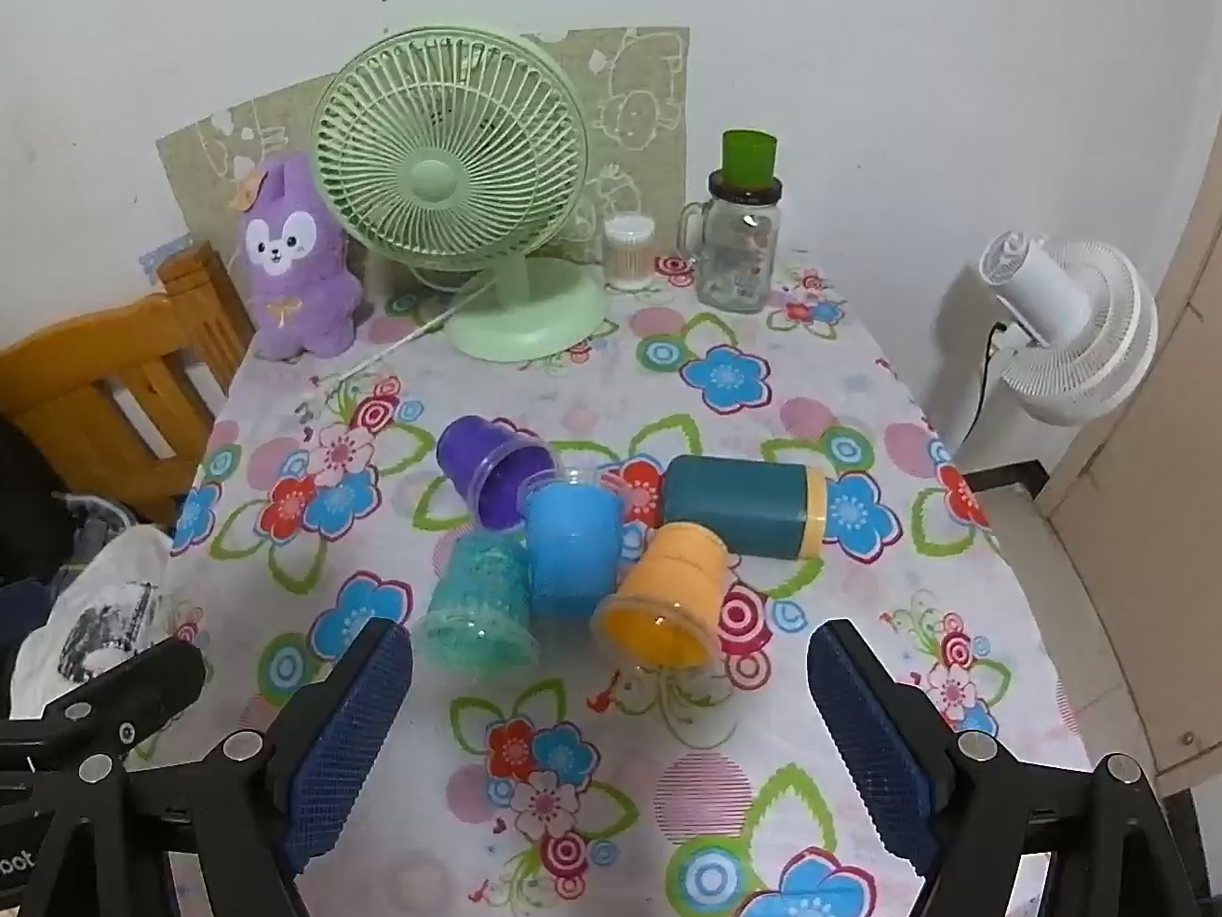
<question>Looking through the camera, which side of the white fan does the translucent blue cup near (x=573, y=510) sit on, left or right?</question>
<answer>Left.</answer>
<question>In image pixels, stepping by dx = x of the purple plush toy minus x of the orange cup near (x=677, y=627) moves you which way, right or left?</question>
<answer>Left.</answer>
<question>After swapping the translucent blue cup near (x=573, y=510) with the purple plush toy, is the translucent blue cup near (x=573, y=510) on the left or right side of the purple plush toy, as seen by the camera?</question>
<answer>Left.</answer>
<question>Which side of the photo, bottom or top, should a crop start from so that the white fan disappears before the orange cup near (x=677, y=627)?</question>
<answer>Top.</answer>
<question>In image pixel coordinates, with x growing rightward, does the orange cup near (x=677, y=627) have a larger x value than the white fan?</question>
<answer>No.</answer>
